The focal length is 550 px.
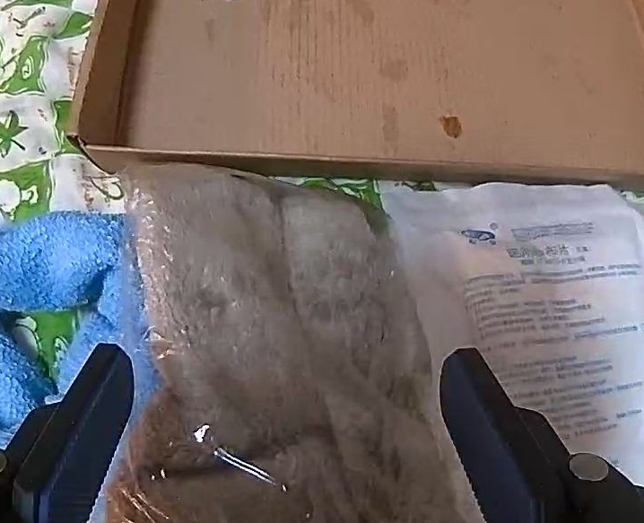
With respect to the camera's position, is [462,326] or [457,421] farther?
[462,326]

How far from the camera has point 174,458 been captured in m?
0.114

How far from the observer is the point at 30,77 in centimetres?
22.8

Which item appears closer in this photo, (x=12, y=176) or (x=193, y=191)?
(x=193, y=191)

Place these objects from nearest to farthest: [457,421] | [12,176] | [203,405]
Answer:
[457,421]
[203,405]
[12,176]

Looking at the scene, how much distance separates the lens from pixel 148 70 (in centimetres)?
24.3

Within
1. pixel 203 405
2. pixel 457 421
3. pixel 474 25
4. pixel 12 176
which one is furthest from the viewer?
pixel 474 25

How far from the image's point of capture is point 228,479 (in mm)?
114

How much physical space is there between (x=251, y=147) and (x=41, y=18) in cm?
13.8

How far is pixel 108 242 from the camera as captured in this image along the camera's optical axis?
0.529 feet

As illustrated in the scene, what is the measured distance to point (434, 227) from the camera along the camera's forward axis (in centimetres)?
20.5

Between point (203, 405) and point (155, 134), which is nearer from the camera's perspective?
point (203, 405)

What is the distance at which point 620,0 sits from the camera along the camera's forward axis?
0.920ft

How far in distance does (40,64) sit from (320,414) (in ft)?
0.694

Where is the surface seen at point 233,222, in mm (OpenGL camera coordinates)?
(-26, 12, -164)

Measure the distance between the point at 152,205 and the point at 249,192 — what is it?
0.115 feet

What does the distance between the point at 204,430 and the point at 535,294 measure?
0.124 m

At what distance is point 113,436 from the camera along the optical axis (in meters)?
0.094

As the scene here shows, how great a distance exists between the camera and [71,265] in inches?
6.54

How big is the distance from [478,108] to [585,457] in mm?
208

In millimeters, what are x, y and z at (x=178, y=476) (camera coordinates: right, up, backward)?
(-30, -47, -111)

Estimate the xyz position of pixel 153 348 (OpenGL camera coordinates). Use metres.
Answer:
(-0.041, -0.022, -0.129)
